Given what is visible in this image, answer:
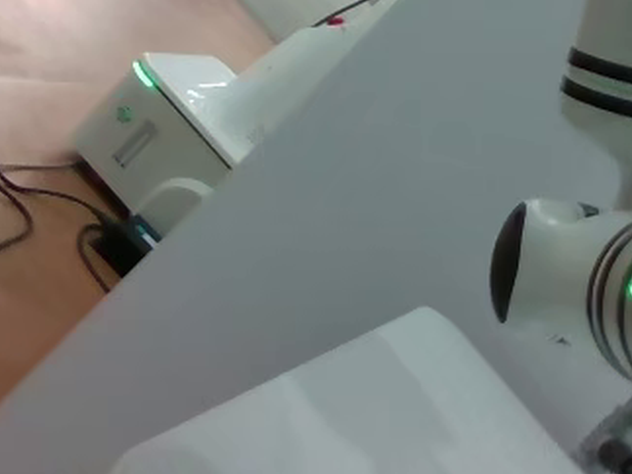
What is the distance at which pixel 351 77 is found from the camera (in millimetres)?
791

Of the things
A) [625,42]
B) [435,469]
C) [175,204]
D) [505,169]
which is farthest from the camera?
[175,204]

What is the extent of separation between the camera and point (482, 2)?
750 mm

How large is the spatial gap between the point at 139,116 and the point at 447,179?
1.437m

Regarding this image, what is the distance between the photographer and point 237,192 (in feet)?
2.730

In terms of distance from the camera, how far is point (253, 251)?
0.832 m

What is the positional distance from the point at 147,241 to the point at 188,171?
0.142 m

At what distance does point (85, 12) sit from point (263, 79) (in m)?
0.882

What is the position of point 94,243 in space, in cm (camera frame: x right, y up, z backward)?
(-37.5, -1.0, -208.1)

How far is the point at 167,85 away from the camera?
83.18 inches

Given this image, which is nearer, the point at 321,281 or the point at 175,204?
the point at 321,281

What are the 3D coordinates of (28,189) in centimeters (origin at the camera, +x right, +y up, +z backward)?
(-47.8, 8.2, -204.9)

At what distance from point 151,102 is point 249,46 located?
1.522 m

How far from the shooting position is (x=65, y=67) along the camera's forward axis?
8.280 feet

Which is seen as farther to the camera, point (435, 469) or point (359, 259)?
point (359, 259)

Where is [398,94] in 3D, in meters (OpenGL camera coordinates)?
(0.054, 0.094, -0.778)

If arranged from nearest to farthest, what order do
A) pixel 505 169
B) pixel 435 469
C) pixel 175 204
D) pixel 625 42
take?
1. pixel 625 42
2. pixel 435 469
3. pixel 505 169
4. pixel 175 204

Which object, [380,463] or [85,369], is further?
[85,369]

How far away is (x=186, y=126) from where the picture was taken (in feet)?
6.906

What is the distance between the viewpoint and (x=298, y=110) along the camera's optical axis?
31.87 inches

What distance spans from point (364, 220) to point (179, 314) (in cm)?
15.8

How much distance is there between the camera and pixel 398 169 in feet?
2.572

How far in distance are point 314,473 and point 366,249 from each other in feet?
1.086
